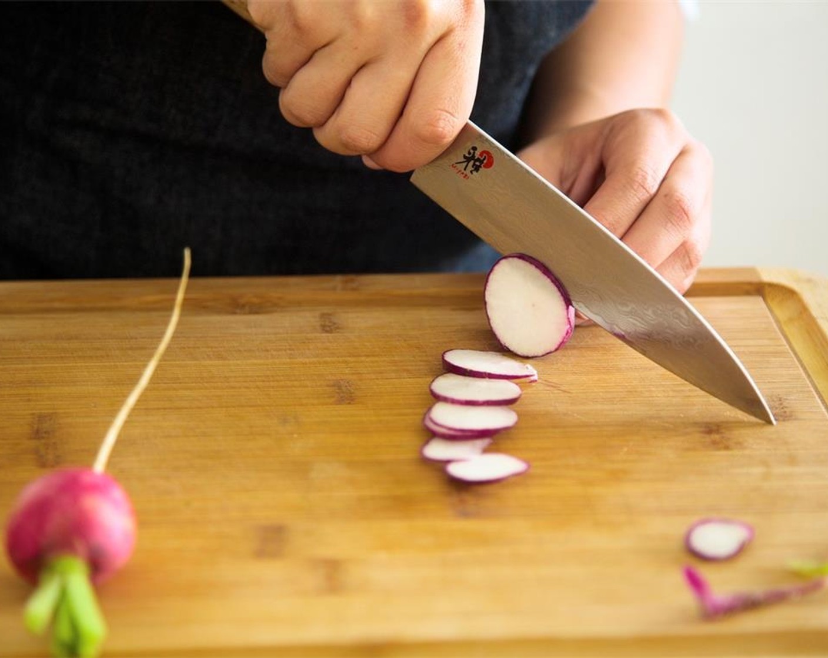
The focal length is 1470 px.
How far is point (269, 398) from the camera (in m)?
0.651
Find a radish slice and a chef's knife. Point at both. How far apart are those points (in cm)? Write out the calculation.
Radish slice: pixel (527, 306), depth ≈ 67.7 cm
Chef's knife: pixel (584, 263), depth ≈ 65.5 cm
Gap in the image plane ≈ 3.0 cm
Depth gap = 67.7 − 65.5 = 2.2 cm
Total distance = √(gap in the image plane² + depth gap²) = √(3.0² + 2.2²) = 3.7 cm
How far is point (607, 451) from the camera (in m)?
0.616
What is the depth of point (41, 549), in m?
0.515
